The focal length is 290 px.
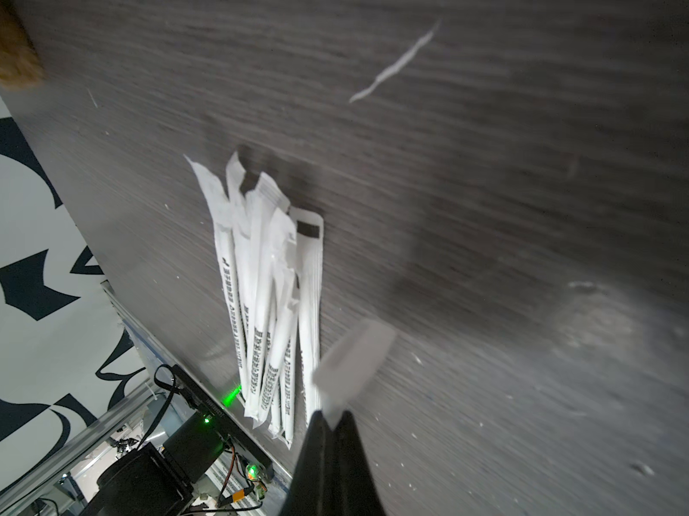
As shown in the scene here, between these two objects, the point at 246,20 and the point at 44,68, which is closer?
the point at 246,20

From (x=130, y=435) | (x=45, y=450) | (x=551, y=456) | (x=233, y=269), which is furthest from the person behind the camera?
(x=130, y=435)

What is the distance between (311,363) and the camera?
152 millimetres

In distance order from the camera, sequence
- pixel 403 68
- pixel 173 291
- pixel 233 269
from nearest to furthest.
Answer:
pixel 403 68
pixel 233 269
pixel 173 291

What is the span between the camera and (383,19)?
6.1 cm

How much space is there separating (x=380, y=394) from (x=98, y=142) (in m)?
0.229

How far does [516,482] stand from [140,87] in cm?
21.4

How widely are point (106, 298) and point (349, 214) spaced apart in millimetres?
619

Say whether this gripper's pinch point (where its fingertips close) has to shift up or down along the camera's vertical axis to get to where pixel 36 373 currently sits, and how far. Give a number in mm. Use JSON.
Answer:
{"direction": "down", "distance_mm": 129}

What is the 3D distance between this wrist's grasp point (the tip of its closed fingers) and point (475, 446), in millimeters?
56

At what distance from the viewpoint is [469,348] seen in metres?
0.090

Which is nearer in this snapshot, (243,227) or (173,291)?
(243,227)

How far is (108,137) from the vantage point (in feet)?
0.578

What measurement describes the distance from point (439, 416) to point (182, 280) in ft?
0.664

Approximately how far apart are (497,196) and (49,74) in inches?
10.65

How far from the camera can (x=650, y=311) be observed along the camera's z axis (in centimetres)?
5.9

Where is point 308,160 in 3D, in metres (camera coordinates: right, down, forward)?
(-0.011, -0.029, 0.091)

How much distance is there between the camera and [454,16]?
0.178ft

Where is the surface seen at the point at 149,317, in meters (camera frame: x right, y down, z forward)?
(-0.264, 0.075, 0.384)

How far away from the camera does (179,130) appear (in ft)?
0.409

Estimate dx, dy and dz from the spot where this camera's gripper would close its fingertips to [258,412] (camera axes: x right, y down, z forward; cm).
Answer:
(-7.2, 7.1, 14.8)

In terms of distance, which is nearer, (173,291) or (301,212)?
(301,212)

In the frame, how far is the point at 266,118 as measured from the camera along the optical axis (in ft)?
0.303

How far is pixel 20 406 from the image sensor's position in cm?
46.8

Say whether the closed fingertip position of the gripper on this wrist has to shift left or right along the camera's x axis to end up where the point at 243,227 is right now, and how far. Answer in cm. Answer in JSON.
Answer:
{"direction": "left", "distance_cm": 4.1}

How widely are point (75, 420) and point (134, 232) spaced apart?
582mm

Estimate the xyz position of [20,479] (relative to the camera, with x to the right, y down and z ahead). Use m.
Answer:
(-0.600, 0.384, 0.517)
